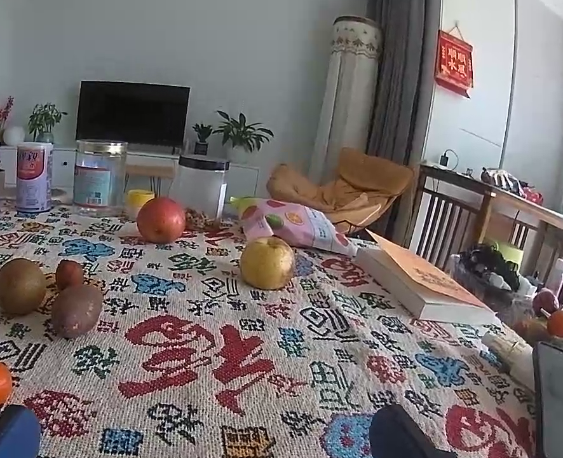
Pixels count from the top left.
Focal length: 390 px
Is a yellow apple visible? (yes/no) Yes
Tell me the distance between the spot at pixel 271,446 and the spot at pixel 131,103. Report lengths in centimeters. 305.2 cm
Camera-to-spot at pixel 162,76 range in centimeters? 283.6 cm
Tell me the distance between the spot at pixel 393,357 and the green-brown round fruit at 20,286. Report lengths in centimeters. 34.5 cm
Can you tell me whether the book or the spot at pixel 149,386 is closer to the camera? The spot at pixel 149,386
